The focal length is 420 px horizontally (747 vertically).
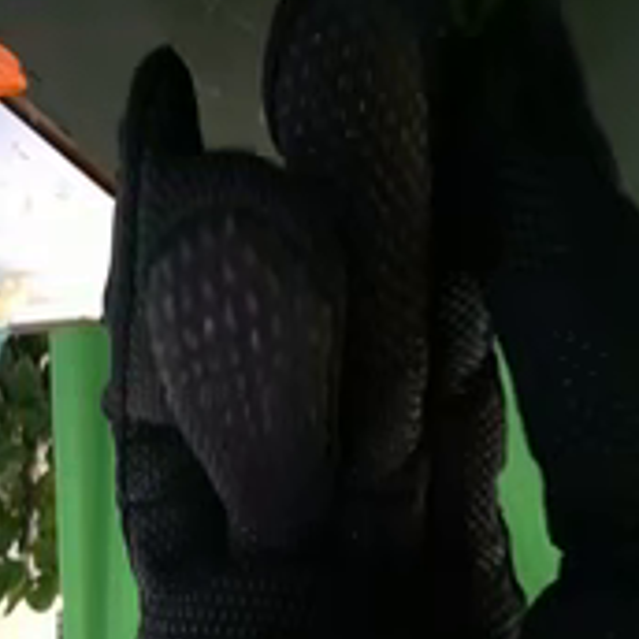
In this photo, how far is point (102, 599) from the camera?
131.0cm

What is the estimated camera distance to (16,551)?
265.8 centimetres

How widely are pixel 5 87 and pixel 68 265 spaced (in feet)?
0.534

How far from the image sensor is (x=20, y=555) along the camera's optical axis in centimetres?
266.8

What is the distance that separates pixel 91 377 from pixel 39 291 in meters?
1.191

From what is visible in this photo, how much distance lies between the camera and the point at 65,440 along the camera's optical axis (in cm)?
134.3

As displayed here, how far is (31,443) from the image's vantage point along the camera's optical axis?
2.707 metres

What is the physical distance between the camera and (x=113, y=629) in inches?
51.33

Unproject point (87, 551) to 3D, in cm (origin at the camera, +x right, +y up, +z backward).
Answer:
(-73.9, -41.6, -132.1)

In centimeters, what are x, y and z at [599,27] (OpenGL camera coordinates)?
(7.8, 4.5, -11.6)

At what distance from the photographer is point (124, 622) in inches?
51.46

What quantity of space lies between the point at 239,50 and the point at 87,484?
4.800 feet

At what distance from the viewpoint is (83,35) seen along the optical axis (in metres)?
0.107

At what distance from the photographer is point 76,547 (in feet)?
4.318

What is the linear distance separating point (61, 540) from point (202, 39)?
4.968 ft

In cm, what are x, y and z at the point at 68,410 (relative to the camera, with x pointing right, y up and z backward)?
(-81.1, -16.6, -134.8)
